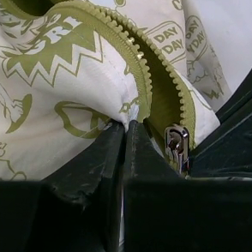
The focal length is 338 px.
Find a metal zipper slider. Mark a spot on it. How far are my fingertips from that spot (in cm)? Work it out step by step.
Where the fingertips would meet: at (126, 129), depth ≈ 14.9 cm
Metal zipper slider: at (176, 145), depth ≈ 16.6 cm
Ahead = object depth - fingertip depth = 16.6 - 14.9 = 1.7 cm
Right of the fingertips ≈ 2.4 cm
Down from the fingertips ≈ 1.0 cm
Straight-line distance = sqrt(ahead^2 + right^2 + down^2) = sqrt(1.7^2 + 2.4^2 + 1.0^2) = 3.1 cm
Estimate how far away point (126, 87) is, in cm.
14.0
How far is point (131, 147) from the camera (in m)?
0.109
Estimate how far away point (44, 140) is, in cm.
15.6
